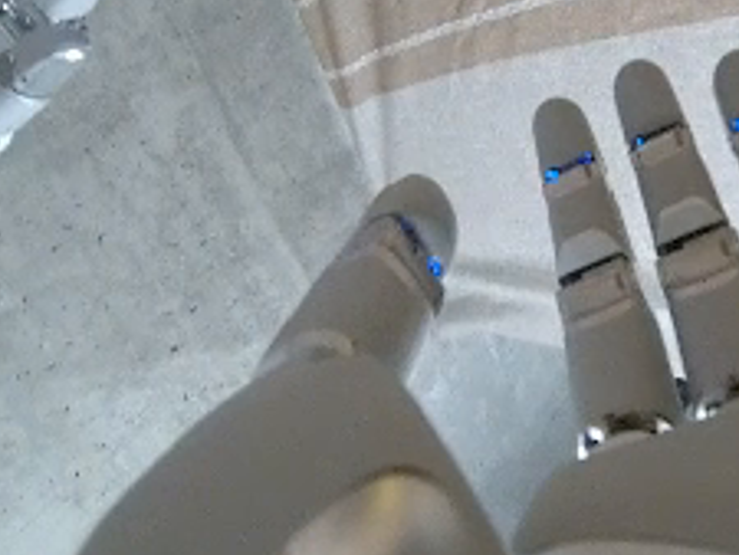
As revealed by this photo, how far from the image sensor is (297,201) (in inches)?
47.82

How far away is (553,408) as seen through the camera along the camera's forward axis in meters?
1.628

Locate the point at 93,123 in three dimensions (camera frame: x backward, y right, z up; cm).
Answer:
(-103.7, -34.7, 19.0)

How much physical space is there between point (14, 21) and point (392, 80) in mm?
738

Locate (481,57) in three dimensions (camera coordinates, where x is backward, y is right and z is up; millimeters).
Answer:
(-876, 142, 250)

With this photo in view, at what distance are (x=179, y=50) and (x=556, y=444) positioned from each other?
3.632 feet

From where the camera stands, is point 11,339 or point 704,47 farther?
point 11,339

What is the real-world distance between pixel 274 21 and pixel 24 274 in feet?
1.547

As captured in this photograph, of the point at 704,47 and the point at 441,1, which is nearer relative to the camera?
the point at 704,47

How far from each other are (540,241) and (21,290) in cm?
65.9

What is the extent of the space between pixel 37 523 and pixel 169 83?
554 mm

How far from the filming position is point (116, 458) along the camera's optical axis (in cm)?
110.5

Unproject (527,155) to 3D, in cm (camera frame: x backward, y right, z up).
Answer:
(-90.8, 20.6, 14.3)

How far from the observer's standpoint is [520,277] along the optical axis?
3.496 ft

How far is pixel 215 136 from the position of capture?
113.0cm

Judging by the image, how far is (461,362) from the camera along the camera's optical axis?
144.9 centimetres

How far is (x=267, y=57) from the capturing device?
1.155 metres

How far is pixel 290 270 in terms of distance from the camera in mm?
1227

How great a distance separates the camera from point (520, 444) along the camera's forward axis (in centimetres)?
157.7

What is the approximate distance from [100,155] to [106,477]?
401 mm

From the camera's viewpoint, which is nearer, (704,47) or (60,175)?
(704,47)
